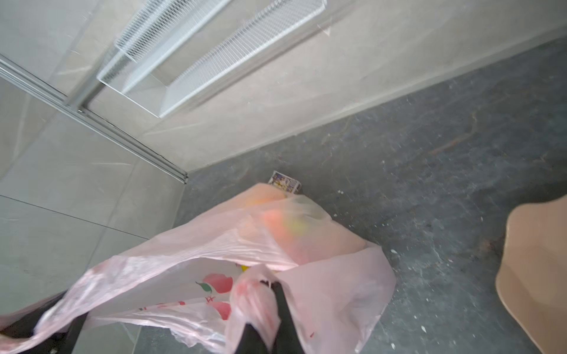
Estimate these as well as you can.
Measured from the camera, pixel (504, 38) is 402mm away.
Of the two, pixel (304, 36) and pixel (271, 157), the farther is pixel (271, 157).
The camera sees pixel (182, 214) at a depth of 757mm.
